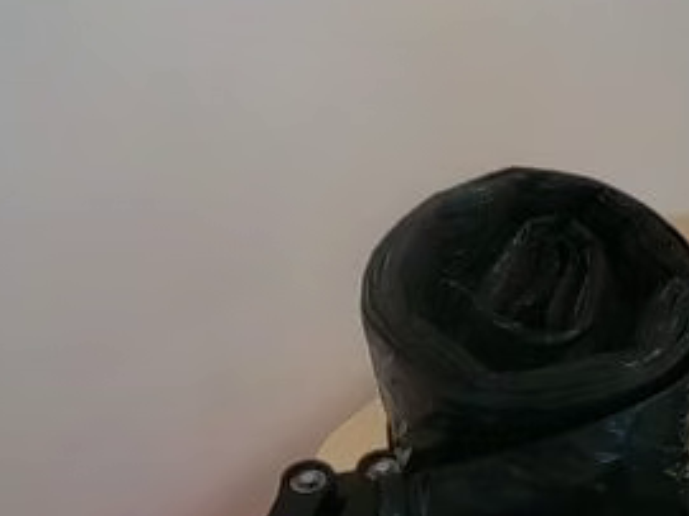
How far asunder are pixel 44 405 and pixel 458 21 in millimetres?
274

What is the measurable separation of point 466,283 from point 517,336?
11 mm

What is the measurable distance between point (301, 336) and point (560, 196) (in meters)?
0.371

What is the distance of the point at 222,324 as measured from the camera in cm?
46.3

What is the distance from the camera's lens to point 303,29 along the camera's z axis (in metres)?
0.446

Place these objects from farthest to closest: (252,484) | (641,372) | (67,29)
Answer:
1. (252,484)
2. (67,29)
3. (641,372)

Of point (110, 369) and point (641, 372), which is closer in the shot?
point (641, 372)

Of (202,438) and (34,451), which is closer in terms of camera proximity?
(34,451)

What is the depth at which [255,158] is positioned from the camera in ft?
1.476

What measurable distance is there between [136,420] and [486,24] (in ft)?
0.890

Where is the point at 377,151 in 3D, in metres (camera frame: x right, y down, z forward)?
(0.018, -0.053, 0.504)

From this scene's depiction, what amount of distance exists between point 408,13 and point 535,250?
37.4 centimetres

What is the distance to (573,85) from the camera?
0.621 m

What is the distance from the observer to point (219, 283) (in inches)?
17.97

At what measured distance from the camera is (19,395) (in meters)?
0.399

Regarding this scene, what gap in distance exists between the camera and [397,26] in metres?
0.488

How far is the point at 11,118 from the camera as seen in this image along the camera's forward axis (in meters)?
0.365

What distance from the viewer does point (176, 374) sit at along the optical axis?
45.3 cm

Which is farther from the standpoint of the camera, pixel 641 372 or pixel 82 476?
pixel 82 476

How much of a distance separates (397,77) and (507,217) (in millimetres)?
369

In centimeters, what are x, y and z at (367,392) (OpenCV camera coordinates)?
(1.4, 7.5, 55.6)

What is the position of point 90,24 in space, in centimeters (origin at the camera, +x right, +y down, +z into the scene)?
(-8.8, -8.2, 37.5)

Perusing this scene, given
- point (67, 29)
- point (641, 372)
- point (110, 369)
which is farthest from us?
point (110, 369)
